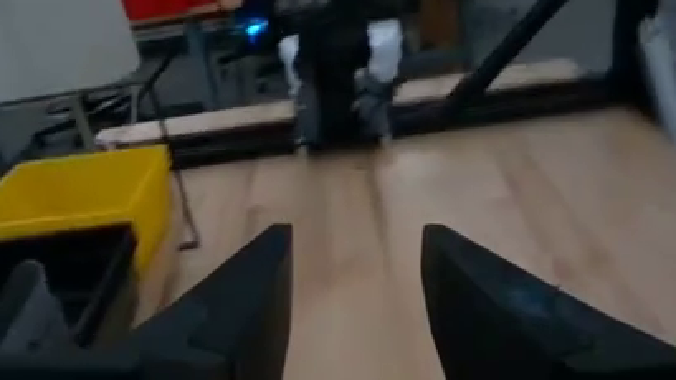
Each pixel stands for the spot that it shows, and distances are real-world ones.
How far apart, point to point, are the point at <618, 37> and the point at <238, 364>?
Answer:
0.724 m
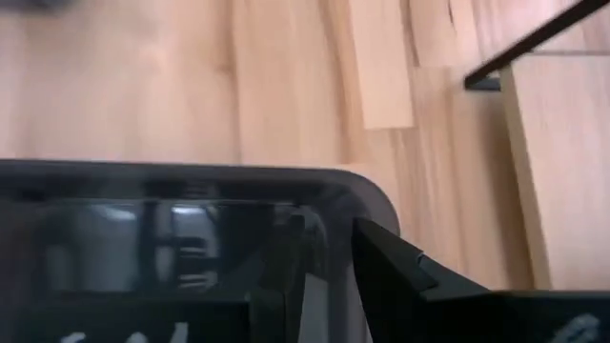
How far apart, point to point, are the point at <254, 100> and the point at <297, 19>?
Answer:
0.075 m
